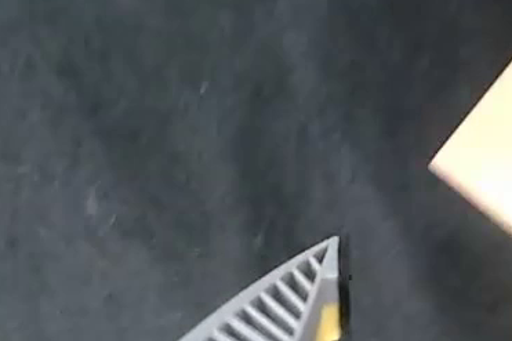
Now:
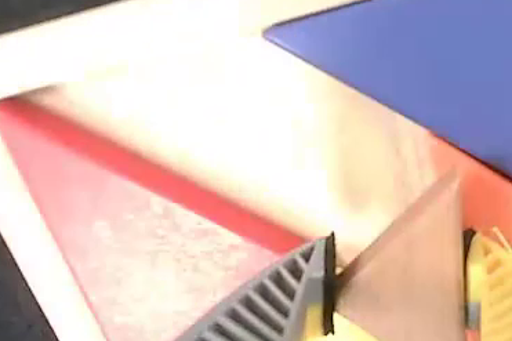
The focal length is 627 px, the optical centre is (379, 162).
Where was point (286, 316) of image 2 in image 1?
on the gripper
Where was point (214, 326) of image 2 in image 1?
on the gripper
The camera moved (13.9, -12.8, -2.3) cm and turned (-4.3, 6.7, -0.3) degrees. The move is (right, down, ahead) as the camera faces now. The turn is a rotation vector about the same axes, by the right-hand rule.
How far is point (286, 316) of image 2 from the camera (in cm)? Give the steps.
Match in image 1: it moves with the camera, so can't triangulate
Depth: about 10.5 cm
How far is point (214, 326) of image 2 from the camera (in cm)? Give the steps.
Match in image 1: it moves with the camera, so can't triangulate
Depth: about 9.9 cm
